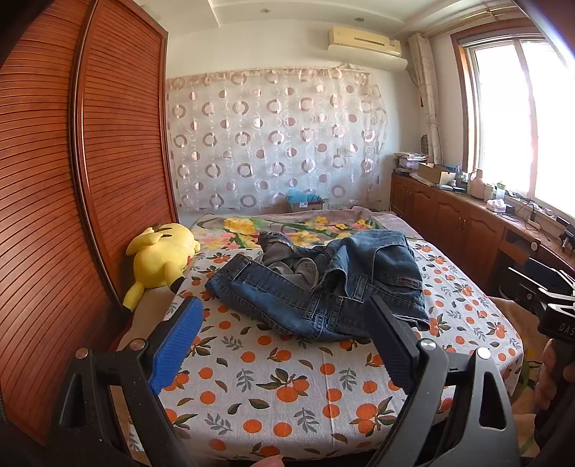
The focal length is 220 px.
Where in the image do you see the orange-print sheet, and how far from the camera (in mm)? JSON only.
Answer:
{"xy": [287, 387], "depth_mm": 233}

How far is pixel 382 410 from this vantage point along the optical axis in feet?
0.603

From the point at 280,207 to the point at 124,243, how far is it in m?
1.653

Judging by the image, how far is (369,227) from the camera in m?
1.339

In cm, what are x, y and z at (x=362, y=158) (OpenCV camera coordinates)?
(82.1, -85.8, 205.6)

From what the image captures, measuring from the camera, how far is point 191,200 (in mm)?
2105

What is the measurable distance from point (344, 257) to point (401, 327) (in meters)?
0.279

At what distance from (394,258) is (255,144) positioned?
192.8 cm

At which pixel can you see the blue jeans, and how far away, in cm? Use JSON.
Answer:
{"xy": [316, 287], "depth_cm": 31.7}

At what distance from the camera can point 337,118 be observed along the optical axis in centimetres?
188.7

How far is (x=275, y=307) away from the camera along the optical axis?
12.63 inches

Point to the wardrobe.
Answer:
(54,179)

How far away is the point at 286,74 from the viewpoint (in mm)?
1672

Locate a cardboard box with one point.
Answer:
(306, 205)

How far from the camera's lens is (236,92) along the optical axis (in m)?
1.716

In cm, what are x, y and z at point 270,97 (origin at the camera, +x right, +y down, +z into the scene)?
(-11.3, -136.2, 177.0)

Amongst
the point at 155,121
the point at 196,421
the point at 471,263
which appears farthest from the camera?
the point at 471,263

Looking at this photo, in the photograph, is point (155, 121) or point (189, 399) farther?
point (155, 121)

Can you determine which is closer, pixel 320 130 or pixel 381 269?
pixel 381 269

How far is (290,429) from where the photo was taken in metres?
0.179

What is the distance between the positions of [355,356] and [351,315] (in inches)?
2.41
